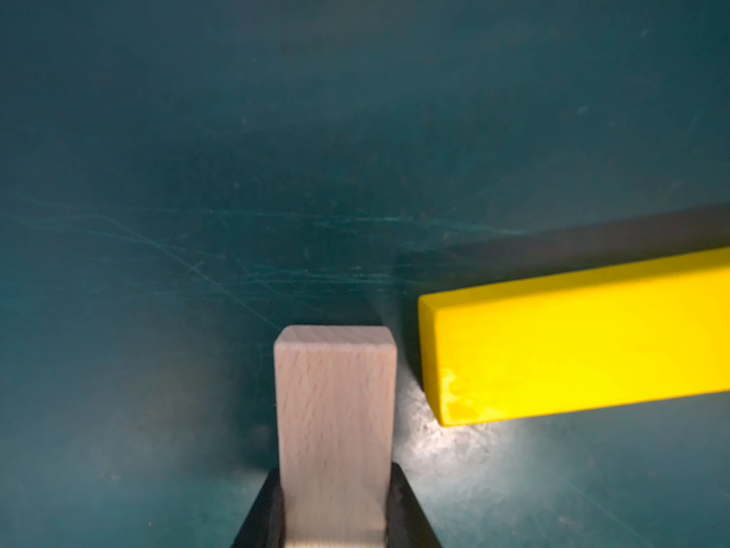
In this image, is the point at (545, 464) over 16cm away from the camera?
No.

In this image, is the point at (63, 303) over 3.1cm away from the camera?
Yes.

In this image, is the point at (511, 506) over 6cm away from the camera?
Yes.

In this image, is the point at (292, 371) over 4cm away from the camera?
Yes.

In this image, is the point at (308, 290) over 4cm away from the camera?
Yes.

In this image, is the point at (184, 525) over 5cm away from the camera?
Yes.

